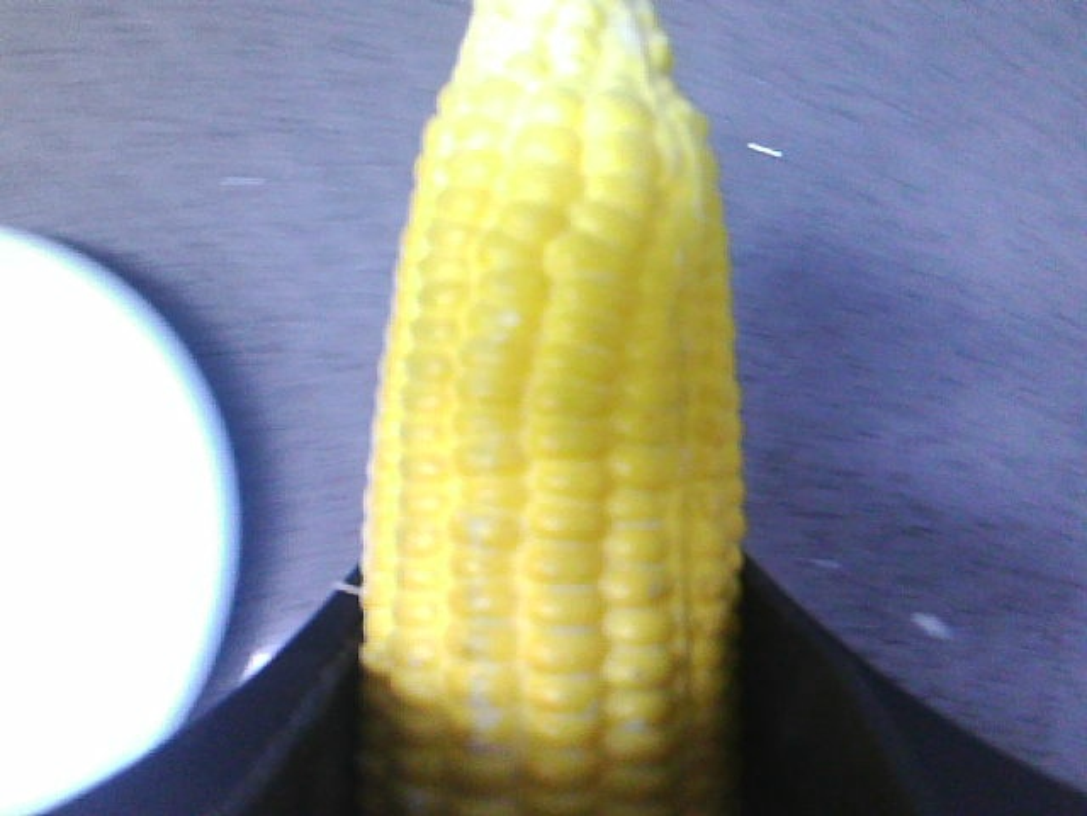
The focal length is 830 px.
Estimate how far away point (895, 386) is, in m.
0.241
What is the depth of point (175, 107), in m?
0.273
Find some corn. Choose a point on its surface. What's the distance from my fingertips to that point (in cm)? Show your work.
Where the fingertips would meet: pixel (559, 618), depth ≈ 11.7 cm
Corn: pixel (552, 534), depth ≈ 7.7 cm
Forward = object depth - fingertip depth = 7.7 - 11.7 = -4.0 cm
Right of the fingertips ≈ -0.2 cm
Down from the fingertips ≈ -1.8 cm
Distance = sqrt(forward^2 + right^2 + down^2) = sqrt((-4.0)^2 + (-0.2)^2 + (-1.8)^2) = 4.4 cm
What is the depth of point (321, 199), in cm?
26.5
